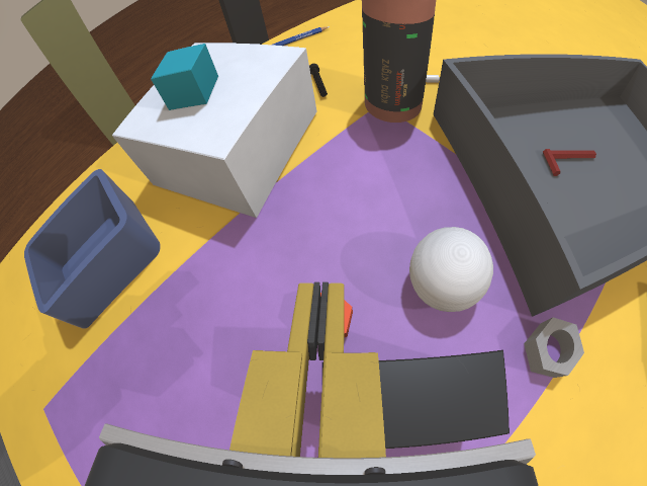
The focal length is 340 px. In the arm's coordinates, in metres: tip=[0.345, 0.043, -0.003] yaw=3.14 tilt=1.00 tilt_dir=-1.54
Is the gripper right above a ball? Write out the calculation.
Ball: pixel (451, 269)
Spot straight below the gripper: (337, 328)
Offset right in the picture ~ 0.070 m
Offset up in the picture ~ 0.026 m
Picture right, in the arm's axes = (cos(yaw), sin(yaw)) = (cos(3.14), sin(3.14)) = (-1.000, 0.002)
Picture up, in the arm's axes = (-sin(yaw), cos(yaw)) = (-0.002, -1.000)
Move = offset right * picture right + offset up * picture up = 0.070 * (-1.000, 0.002) + 0.026 * (-0.002, -1.000) = (-0.070, -0.026) m
New position = tip + move = (0.345, 0.043) + (-0.070, -0.026) = (0.275, 0.017) m
Length of the move = sqrt((-0.070)**2 + (-0.026)**2) = 0.075 m
Lined up (within 0.02 m)? 0.075 >= 0.02, so no
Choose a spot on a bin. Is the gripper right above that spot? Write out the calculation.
Bin: pixel (77, 241)
Spot straight below the gripper: (337, 328)
Offset right in the picture ~ -0.271 m
Offset up in the picture ~ 0.077 m
Picture right, in the arm's axes = (cos(yaw), sin(yaw)) = (cos(3.14), sin(3.14)) = (-1.000, 0.002)
Picture up, in the arm's axes = (-sin(yaw), cos(yaw)) = (-0.002, -1.000)
Move = offset right * picture right + offset up * picture up = -0.271 * (-1.000, 0.002) + 0.077 * (-0.002, -1.000) = (0.271, -0.078) m
New position = tip + move = (0.345, 0.043) + (0.271, -0.078) = (0.616, -0.035) m
Length of the move = sqrt(0.271**2 + (-0.078)**2) = 0.282 m
Lined up (within 0.02 m)? 0.282 >= 0.02, so no
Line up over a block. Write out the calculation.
Block: pixel (185, 77)
Spot straight below the gripper: (337, 328)
Offset right in the picture ~ -0.105 m
Offset up in the picture ~ 0.156 m
Picture right, in the arm's axes = (cos(yaw), sin(yaw)) = (cos(3.14), sin(3.14)) = (-1.000, 0.002)
Picture up, in the arm's axes = (-sin(yaw), cos(yaw)) = (-0.002, -1.000)
Move = offset right * picture right + offset up * picture up = -0.105 * (-1.000, 0.002) + 0.156 * (-0.002, -1.000) = (0.105, -0.156) m
New position = tip + move = (0.345, 0.043) + (0.105, -0.156) = (0.450, -0.113) m
Length of the move = sqrt(0.105**2 + (-0.156)**2) = 0.188 m
Lined up before moving (within 0.02 m)? 0.188 >= 0.02, so no
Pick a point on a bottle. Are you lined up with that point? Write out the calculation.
Bottle: pixel (396, 56)
Spot straight below the gripper: (337, 328)
Offset right in the picture ~ 0.052 m
Offset up in the picture ~ 0.200 m
Picture right, in the arm's axes = (cos(yaw), sin(yaw)) = (cos(3.14), sin(3.14)) = (-1.000, 0.002)
Picture up, in the arm's axes = (-sin(yaw), cos(yaw)) = (-0.002, -1.000)
Move = offset right * picture right + offset up * picture up = 0.052 * (-1.000, 0.002) + 0.200 * (-0.002, -1.000) = (-0.052, -0.200) m
New position = tip + move = (0.345, 0.043) + (-0.052, -0.200) = (0.293, -0.157) m
Length of the move = sqrt((-0.052)**2 + (-0.200)**2) = 0.207 m
Lined up (within 0.02 m)? 0.207 >= 0.02, so no
